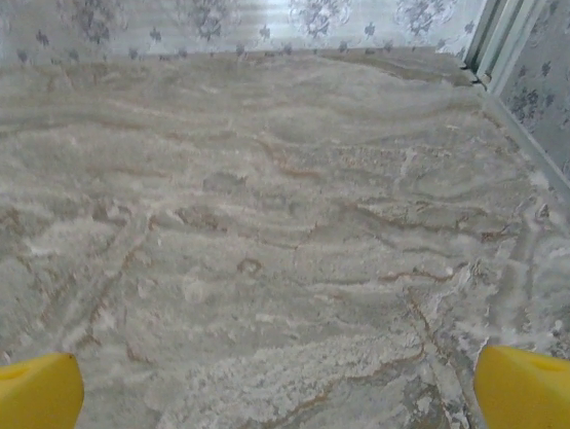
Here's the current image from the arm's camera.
Question: How far is the spot at pixel x=326, y=243 from me, looking through this camera? Reply in plain English.
Answer: Estimated at 10.3 inches.

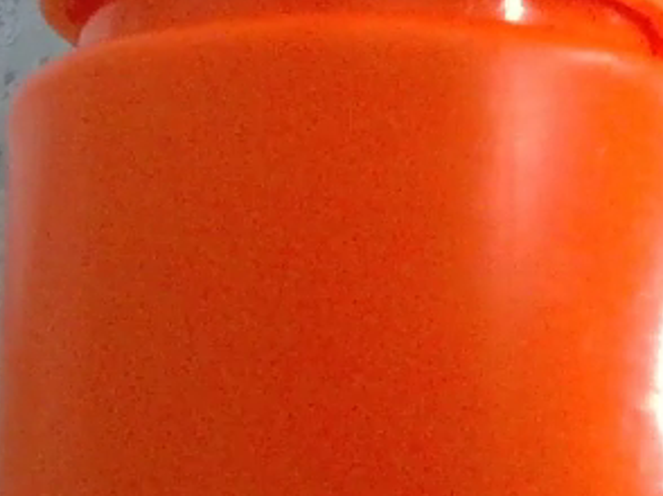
Question: How far is the spot at pixel x=513, y=429 from me, looking through this camera? Reply in plain English.
Answer: Estimated at 1.9 inches.

